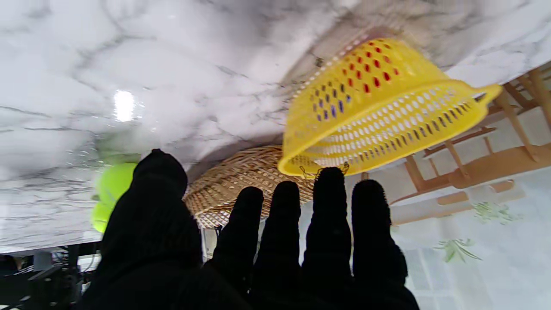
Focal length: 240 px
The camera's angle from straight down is 69 deg.
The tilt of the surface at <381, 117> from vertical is 26 deg.
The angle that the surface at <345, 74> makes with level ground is 68 deg.
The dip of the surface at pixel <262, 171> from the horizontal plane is 81 deg.
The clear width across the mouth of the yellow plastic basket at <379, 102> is 167 mm.
